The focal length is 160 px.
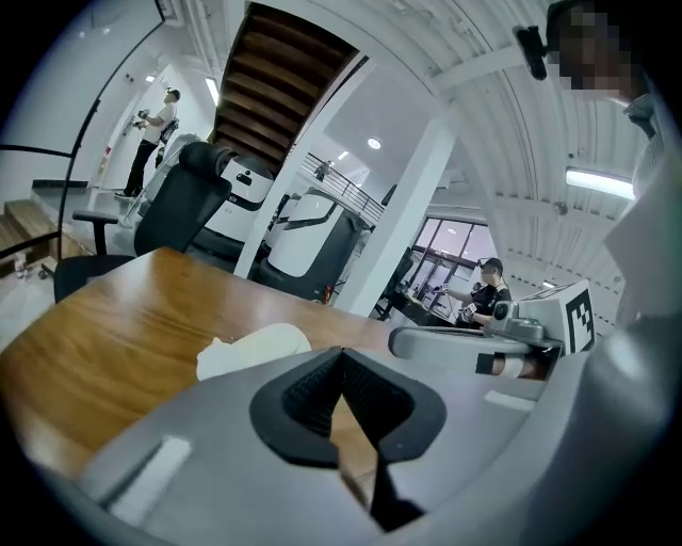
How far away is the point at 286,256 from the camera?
135.3 centimetres

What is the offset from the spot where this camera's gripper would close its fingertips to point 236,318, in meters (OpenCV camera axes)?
(-0.221, 0.044, 0.178)

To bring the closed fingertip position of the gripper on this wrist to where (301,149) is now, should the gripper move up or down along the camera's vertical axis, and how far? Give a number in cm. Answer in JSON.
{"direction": "up", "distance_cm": 86.7}

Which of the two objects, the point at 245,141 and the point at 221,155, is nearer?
the point at 221,155

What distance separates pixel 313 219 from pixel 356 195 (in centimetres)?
544.4

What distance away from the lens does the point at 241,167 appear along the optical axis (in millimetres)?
1286

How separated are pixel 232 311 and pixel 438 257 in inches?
299.55

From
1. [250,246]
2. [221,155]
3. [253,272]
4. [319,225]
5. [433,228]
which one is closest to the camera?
[221,155]

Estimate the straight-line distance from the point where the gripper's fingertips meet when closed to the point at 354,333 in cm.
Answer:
42.9

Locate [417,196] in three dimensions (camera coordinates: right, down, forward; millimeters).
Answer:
(592, -572, 1109)

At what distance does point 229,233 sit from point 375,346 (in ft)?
5.526

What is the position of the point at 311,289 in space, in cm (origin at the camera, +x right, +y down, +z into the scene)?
(-26.7, 17.5, 146.4)

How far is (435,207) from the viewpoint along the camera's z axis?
6571mm

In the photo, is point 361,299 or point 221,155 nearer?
point 221,155

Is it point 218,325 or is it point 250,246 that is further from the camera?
point 250,246

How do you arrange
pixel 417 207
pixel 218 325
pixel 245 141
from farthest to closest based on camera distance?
pixel 245 141 → pixel 417 207 → pixel 218 325

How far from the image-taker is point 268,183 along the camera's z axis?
4.864ft

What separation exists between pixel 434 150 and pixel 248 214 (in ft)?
6.019

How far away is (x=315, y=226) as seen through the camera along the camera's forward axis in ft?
4.409

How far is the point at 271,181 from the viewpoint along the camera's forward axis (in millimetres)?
1496

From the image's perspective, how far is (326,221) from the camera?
1359mm

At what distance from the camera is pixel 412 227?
1184 millimetres

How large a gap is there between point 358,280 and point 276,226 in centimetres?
143.0

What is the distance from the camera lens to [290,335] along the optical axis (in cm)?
21.8

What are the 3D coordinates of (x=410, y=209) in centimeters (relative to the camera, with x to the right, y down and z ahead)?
(53.4, -46.5, 112.1)

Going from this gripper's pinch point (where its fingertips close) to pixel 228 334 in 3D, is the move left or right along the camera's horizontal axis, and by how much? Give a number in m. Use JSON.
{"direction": "left", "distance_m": 0.206}

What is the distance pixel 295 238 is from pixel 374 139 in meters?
5.294
